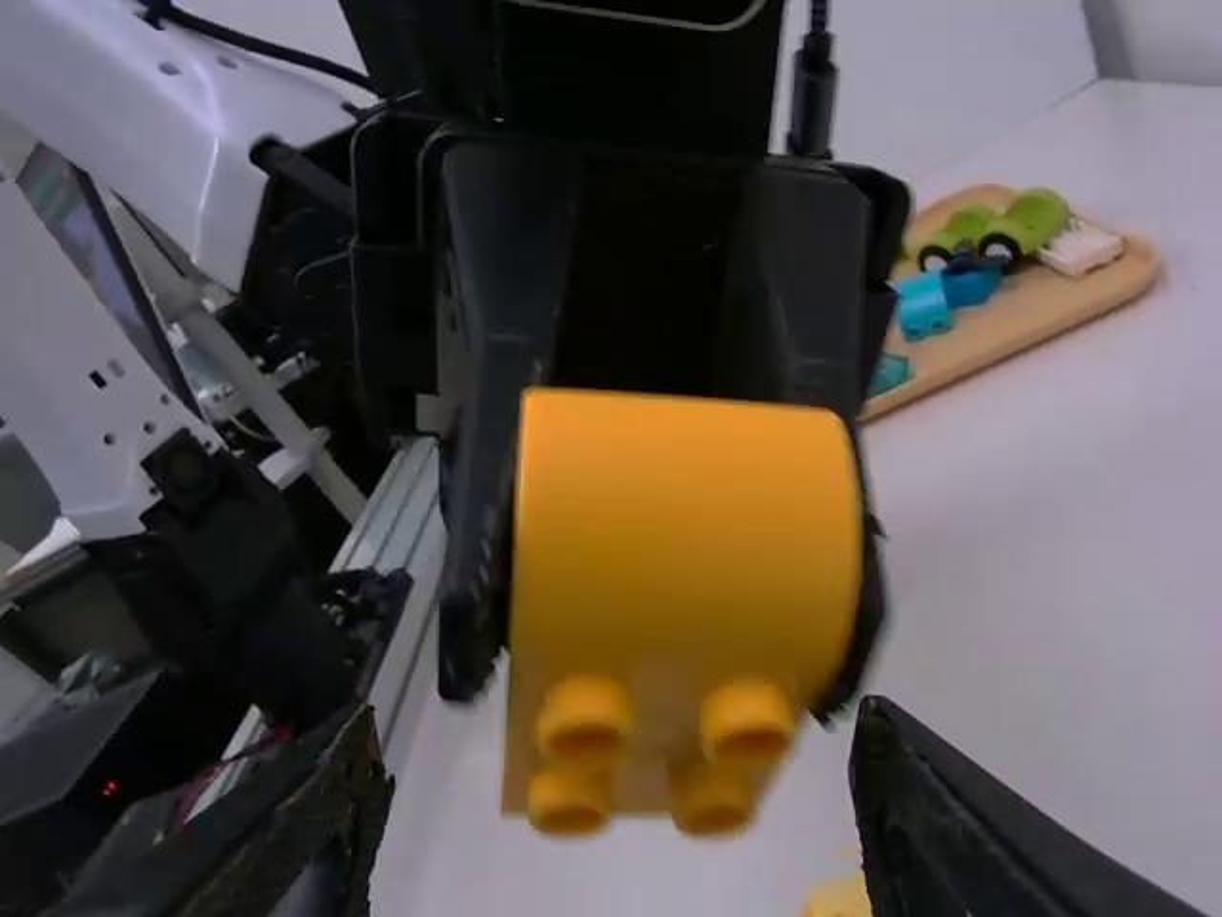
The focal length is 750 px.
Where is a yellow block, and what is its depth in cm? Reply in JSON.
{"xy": [690, 530], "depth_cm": 6.8}
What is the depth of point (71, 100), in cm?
22.6
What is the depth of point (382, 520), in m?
0.675
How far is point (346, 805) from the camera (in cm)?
8.2
